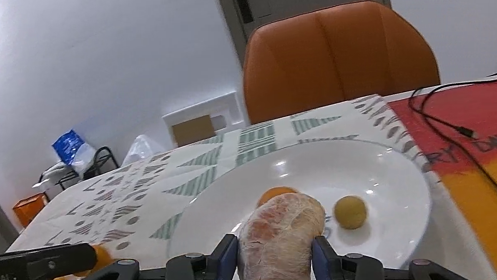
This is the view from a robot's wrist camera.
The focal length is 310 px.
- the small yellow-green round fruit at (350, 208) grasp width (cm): 2.5
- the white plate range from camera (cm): 28.9
